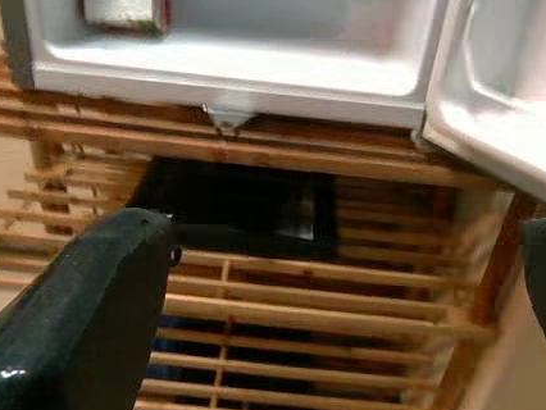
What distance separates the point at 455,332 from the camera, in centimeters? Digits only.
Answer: 53.1
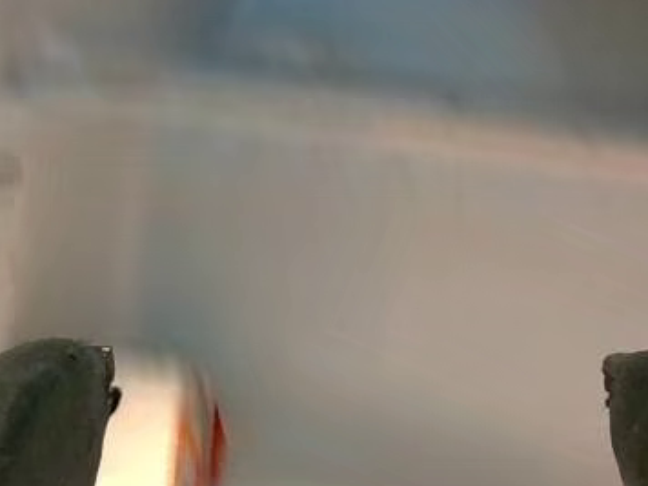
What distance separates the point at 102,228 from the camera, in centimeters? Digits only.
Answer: 30.3
